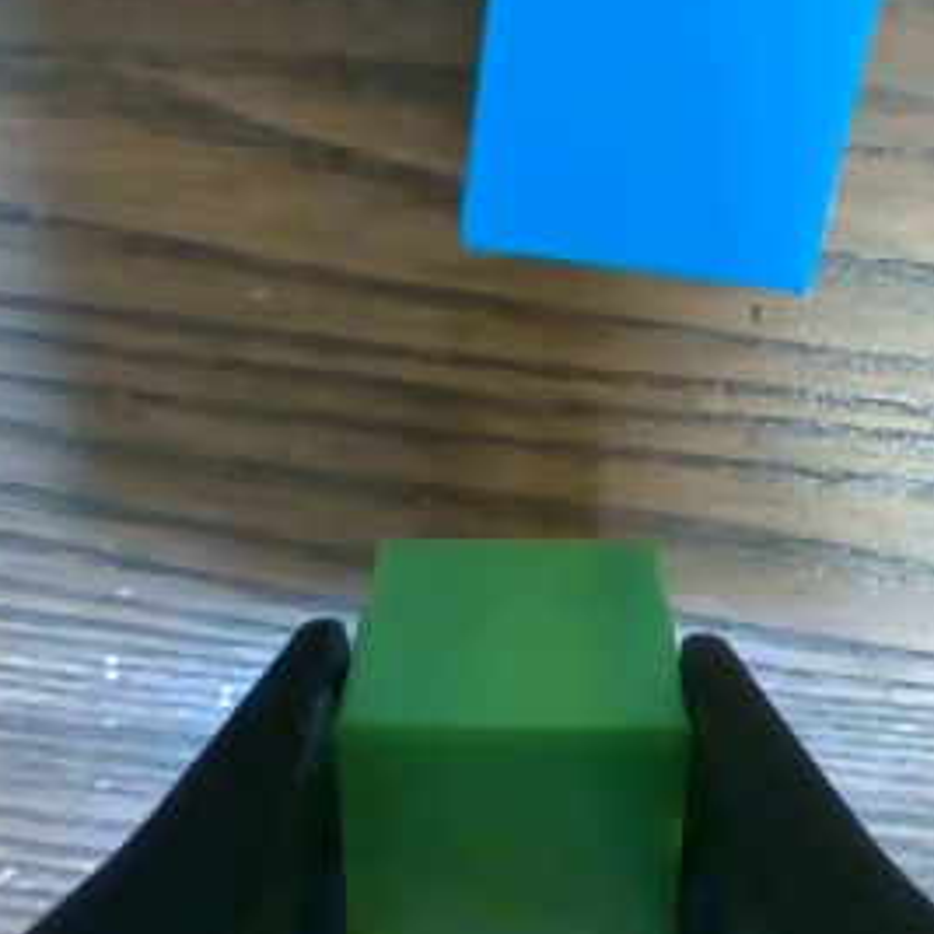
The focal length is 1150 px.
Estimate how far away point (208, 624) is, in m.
0.126
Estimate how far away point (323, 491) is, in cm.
12.0
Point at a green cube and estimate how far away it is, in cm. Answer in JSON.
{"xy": [508, 725], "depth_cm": 8.0}
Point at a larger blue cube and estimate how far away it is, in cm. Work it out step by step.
Location: (680, 15)
Endpoints: (484, 55), (851, 111)
Size in the image = √((851 - 484)² + (111 - 55)²) = 371 px
Actual size ≈ 2.6 cm
Distance from the camera = focal length × actual size / size in the image = 1150 × 2.6 / 371 = 8.1 cm
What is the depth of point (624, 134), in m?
0.082
